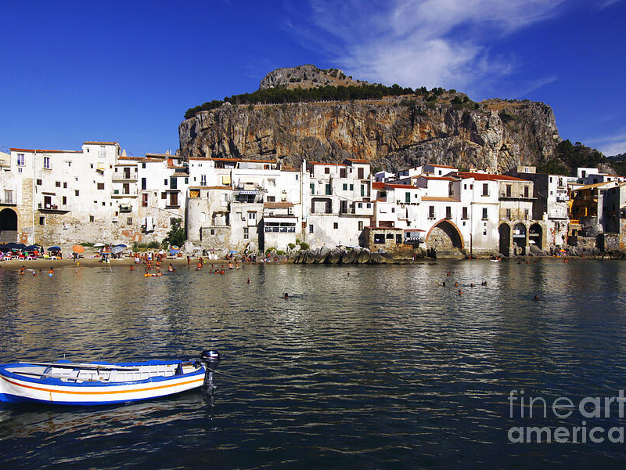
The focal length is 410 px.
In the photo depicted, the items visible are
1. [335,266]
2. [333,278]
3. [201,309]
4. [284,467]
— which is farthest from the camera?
[335,266]

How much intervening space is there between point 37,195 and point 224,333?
2243 inches

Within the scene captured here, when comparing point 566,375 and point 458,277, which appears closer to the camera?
point 566,375

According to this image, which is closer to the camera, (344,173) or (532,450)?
(532,450)

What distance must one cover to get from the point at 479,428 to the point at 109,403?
11.3 meters

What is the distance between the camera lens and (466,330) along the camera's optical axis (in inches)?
905

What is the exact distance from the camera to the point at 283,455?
10.3 metres

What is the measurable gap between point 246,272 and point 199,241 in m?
17.2

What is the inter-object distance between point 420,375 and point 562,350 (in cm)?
830

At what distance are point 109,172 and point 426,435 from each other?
67.8 metres

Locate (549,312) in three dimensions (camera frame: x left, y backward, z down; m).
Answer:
(-16.06, -28.34, 5.24)

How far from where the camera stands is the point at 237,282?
134ft

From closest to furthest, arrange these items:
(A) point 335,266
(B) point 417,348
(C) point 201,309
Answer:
(B) point 417,348
(C) point 201,309
(A) point 335,266

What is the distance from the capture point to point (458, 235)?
74.7m

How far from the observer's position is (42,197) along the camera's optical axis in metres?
62.5

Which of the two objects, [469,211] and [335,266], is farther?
[469,211]

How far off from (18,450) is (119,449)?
8.52 ft

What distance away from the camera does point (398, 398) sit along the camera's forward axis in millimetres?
13648

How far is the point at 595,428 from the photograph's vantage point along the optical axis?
12192 millimetres

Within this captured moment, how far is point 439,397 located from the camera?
13.8 meters

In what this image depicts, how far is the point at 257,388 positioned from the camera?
14.2 m

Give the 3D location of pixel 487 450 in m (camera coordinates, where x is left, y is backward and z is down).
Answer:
(-4.49, -10.73, 5.58)

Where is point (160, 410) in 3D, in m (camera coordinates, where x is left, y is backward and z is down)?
(4.81, -12.75, 5.52)
